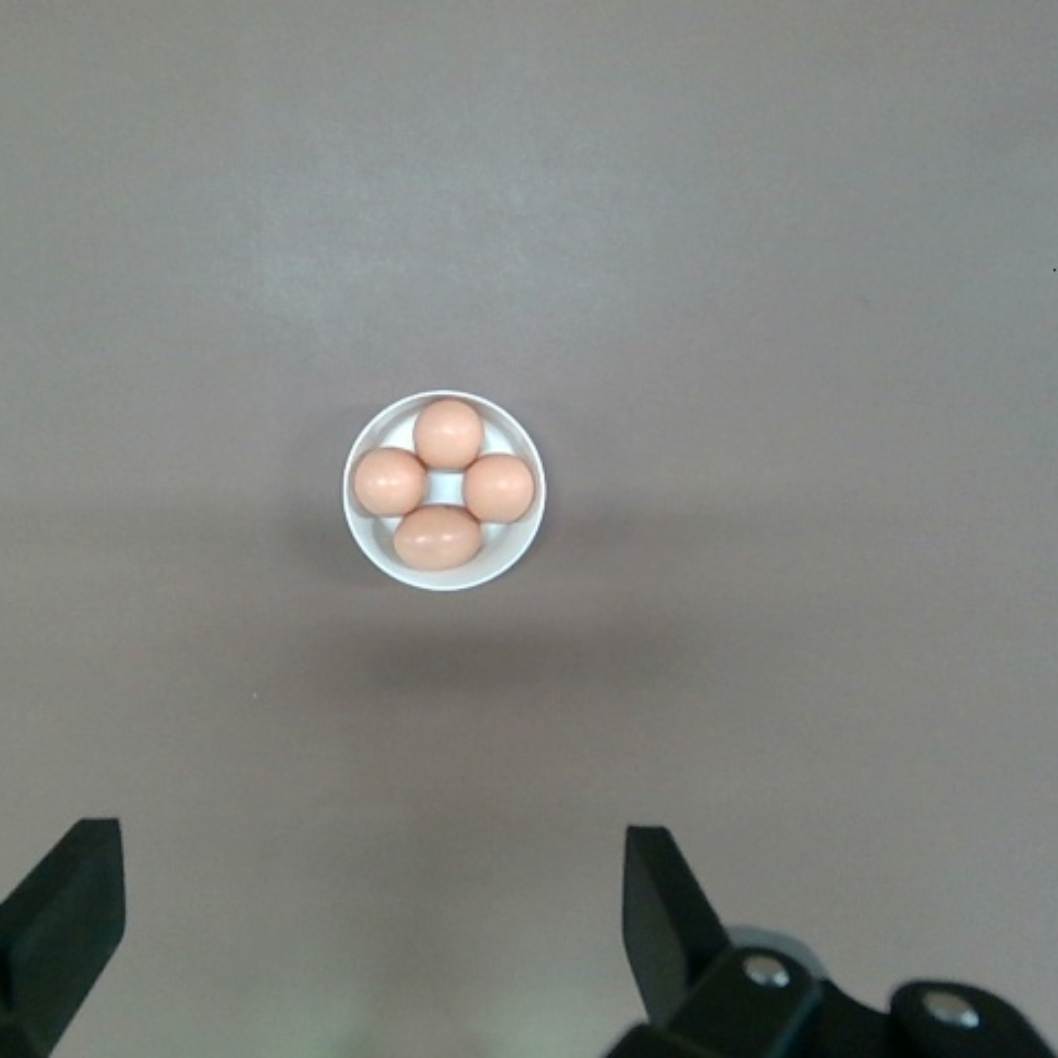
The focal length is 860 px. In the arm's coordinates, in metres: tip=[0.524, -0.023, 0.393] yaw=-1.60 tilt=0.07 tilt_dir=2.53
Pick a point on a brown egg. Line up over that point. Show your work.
Brown egg: at (439, 538)
Where the gripper would land: (436, 528)
Offset right in the picture ≈ 0.002 m
Offset up in the picture ≈ -0.006 m
Picture right, in the arm's axes = (cos(yaw), sin(yaw)) = (cos(-1.60), sin(-1.60)) = (-0.029, -1.000)
Picture up, in the arm's axes = (-sin(yaw), cos(yaw)) = (1.000, -0.029)
Move = offset right × picture right + offset up × picture up = 0.002 × (-0.029, -1.000) + (-0.006) × (1.000, -0.029) = (-0.006, -0.002) m
Target = tip + move = (0.524, -0.023) + (-0.006, -0.002) = (0.518, -0.025) m
Length of the move = √((-0.006)² + (-0.002)²) = 0.006 m
Lined up already (within 0.02 m)? 0.006 < 0.02, so yes
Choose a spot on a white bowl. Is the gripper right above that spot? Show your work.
White bowl: at (391, 430)
Where the gripper would land: (436, 528)
Offset right in the picture ≈ -0.029 m
Offset up in the picture ≈ 0.057 m
Picture right, in the arm's axes = (cos(yaw), sin(yaw)) = (cos(-1.60), sin(-1.60)) = (-0.029, -1.000)
Picture up, in the arm's axes = (-sin(yaw), cos(yaw)) = (1.000, -0.029)
Move = offset right × picture right + offset up × picture up = -0.029 × (-0.029, -1.000) + 0.057 × (1.000, -0.029) = (0.058, 0.027) m
Target = tip + move = (0.524, -0.023) + (0.058, 0.027) = (0.582, 0.004) m
Length of the move = √(0.058² + 0.027²) = 0.064 m
Lined up (within 0.02 m)? 0.064 ≥ 0.02, so no
